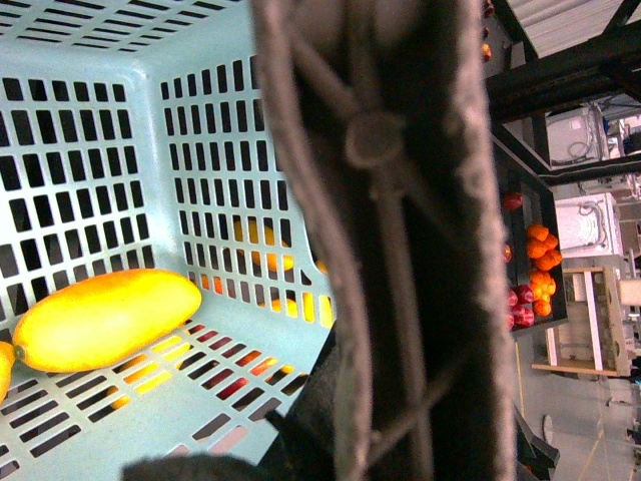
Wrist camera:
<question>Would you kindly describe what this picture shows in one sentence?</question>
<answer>A close-up view shows a dark, blurry gripper part in front of a pale, slotted plastic basket holding yellow fruit, with red and orange fruit in dark containers in the background.</answer>
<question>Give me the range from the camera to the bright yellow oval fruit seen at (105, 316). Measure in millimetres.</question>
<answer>About 266 mm</answer>
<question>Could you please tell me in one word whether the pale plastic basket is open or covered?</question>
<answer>Open</answer>
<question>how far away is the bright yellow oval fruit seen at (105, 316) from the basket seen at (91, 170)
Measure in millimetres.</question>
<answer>About 102 mm</answer>
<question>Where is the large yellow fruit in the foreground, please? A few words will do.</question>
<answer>Inside the pale plastic basket</answer>
